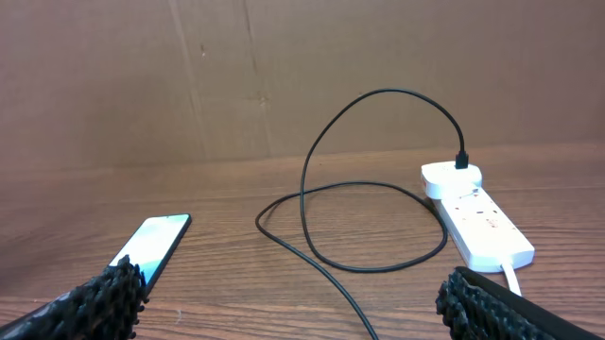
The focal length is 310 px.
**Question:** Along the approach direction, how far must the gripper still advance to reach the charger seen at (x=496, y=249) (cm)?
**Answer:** The charger seen at (x=496, y=249): 17.1 cm.

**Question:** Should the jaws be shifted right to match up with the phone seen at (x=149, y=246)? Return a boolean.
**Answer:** false

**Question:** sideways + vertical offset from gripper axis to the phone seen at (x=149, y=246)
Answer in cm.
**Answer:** To line the gripper up with the phone seen at (x=149, y=246) in its own frame, it should move 20.3 cm to the left and 19.5 cm down.

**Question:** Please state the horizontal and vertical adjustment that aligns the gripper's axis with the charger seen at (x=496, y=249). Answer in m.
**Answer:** Move 0.195 m to the right and 0.128 m down.

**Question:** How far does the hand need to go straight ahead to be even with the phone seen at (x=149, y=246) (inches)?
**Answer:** The phone seen at (x=149, y=246) is 10.1 in ahead.

